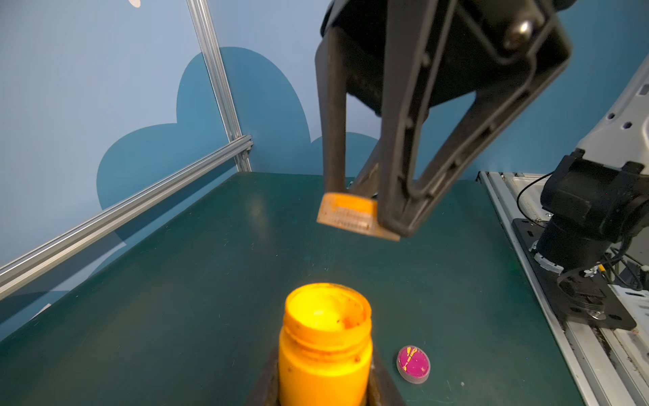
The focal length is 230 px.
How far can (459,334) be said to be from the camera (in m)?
0.272

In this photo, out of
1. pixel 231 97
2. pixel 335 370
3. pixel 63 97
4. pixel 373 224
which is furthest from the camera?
pixel 231 97

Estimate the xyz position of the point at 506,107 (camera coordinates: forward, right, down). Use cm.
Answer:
(8.1, 6.7, -3.8)

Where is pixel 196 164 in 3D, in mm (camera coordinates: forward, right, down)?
(576, -314, -134)

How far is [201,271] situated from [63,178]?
27.3cm

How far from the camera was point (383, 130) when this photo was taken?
78mm

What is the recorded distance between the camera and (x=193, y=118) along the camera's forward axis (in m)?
0.586

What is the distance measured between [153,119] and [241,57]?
0.271 m

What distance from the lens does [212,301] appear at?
1.118ft

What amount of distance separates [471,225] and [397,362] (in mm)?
296

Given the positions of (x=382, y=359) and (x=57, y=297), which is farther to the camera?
(x=57, y=297)

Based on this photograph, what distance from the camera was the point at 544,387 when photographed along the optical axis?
0.225 m

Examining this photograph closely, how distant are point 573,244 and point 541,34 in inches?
13.67

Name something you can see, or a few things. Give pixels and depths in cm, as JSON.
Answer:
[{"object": "magenta lid", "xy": [413, 364], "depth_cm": 24.3}, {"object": "jar", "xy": [325, 337], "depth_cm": 6.2}]

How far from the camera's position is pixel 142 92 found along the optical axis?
47.4 cm

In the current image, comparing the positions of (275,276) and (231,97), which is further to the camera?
(231,97)

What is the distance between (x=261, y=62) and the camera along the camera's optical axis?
23.33 inches

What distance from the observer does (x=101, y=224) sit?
406 millimetres
